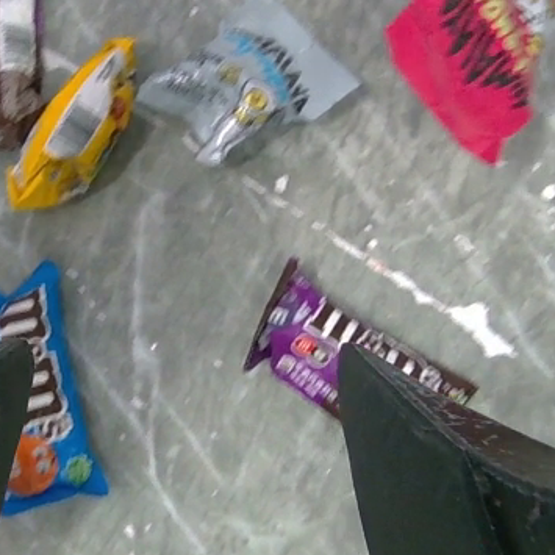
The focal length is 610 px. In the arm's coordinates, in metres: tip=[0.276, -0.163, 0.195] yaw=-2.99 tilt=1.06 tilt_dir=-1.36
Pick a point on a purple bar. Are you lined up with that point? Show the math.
Purple bar: at (308, 344)
Spot straight below the gripper: (255, 384)
Gap right in the image ≈ 0.028 m
Gap up in the image ≈ 0.019 m
Image right, in the arm's axes = (cos(yaw), sin(yaw)) = (cos(-2.99), sin(-2.99)) = (-0.989, -0.151)
Image up, in the arm's axes = (-sin(yaw), cos(yaw)) = (0.151, -0.989)
Move = gap right × image right + gap up × image up = 0.028 × (-0.989, -0.151) + 0.019 × (0.151, -0.989) = (-0.025, -0.023) m
New position = tip + move = (0.276, -0.163) + (-0.025, -0.023) = (0.251, -0.186) m
Distance to move = √((-0.025)² + (-0.023)²) = 0.034 m
Lined up (within 0.02 m)? 0.034 ≥ 0.02, so no
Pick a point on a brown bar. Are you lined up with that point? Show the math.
Brown bar: at (0, 55)
Spot straight below the gripper: (255, 384)
Gap right in the image ≈ -0.140 m
Gap up in the image ≈ 0.184 m
Image right, in the arm's axes = (cos(yaw), sin(yaw)) = (cos(-2.99), sin(-2.99)) = (-0.989, -0.151)
Image up, in the arm's axes = (-sin(yaw), cos(yaw)) = (0.151, -0.989)
Move = gap right × image right + gap up × image up = -0.140 × (-0.989, -0.151) + 0.184 × (0.151, -0.989) = (0.166, -0.161) m
New position = tip + move = (0.276, -0.163) + (0.166, -0.161) = (0.442, -0.324) m
Distance to move = √(0.166² + (-0.161)²) = 0.231 m
Lined up (within 0.02 m)? 0.231 ≥ 0.02, so no
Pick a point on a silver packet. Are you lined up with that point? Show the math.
Silver packet: at (249, 75)
Spot straight below the gripper: (255, 384)
Gap right in the image ≈ 0.001 m
Gap up in the image ≈ 0.160 m
Image right, in the arm's axes = (cos(yaw), sin(yaw)) = (cos(-2.99), sin(-2.99)) = (-0.989, -0.151)
Image up, in the arm's axes = (-sin(yaw), cos(yaw)) = (0.151, -0.989)
Move = gap right × image right + gap up × image up = 0.001 × (-0.989, -0.151) + 0.160 × (0.151, -0.989) = (0.023, -0.158) m
New position = tip + move = (0.276, -0.163) + (0.023, -0.158) = (0.299, -0.321) m
Distance to move = √(0.023² + (-0.158)²) = 0.160 m
Lined up (within 0.02 m)? 0.160 ≥ 0.02, so no
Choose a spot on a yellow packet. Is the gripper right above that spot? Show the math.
Yellow packet: at (74, 141)
Spot straight below the gripper: (255, 384)
Gap right in the image ≈ -0.092 m
Gap up in the image ≈ 0.127 m
Image right, in the arm's axes = (cos(yaw), sin(yaw)) = (cos(-2.99), sin(-2.99)) = (-0.989, -0.151)
Image up, in the arm's axes = (-sin(yaw), cos(yaw)) = (0.151, -0.989)
Move = gap right × image right + gap up × image up = -0.092 × (-0.989, -0.151) + 0.127 × (0.151, -0.989) = (0.110, -0.112) m
New position = tip + move = (0.276, -0.163) + (0.110, -0.112) = (0.386, -0.275) m
Distance to move = √(0.110² + (-0.112)²) = 0.157 m
Lined up (within 0.02 m)? 0.157 ≥ 0.02, so no
